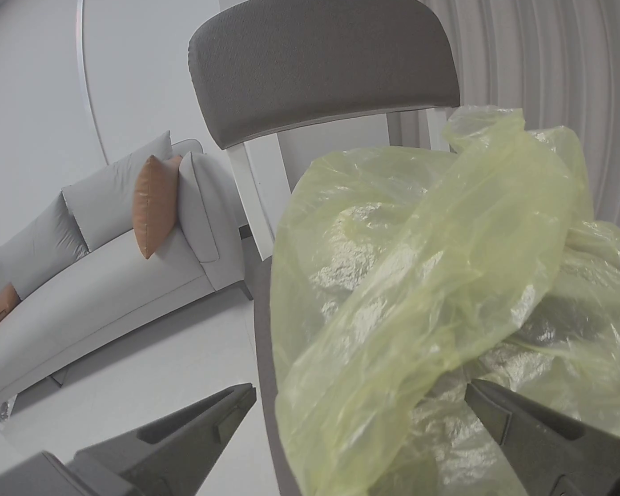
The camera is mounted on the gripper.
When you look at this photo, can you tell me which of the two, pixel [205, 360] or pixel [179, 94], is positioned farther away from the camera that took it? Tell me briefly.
Pixel [179, 94] is further.
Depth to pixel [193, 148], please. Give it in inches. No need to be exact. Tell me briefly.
Approximately 51 inches.
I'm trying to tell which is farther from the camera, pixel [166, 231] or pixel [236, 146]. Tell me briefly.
That's pixel [166, 231].
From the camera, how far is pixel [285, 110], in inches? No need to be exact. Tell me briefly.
11 inches, roughly.
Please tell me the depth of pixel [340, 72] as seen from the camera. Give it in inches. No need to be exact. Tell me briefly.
10 inches, roughly.
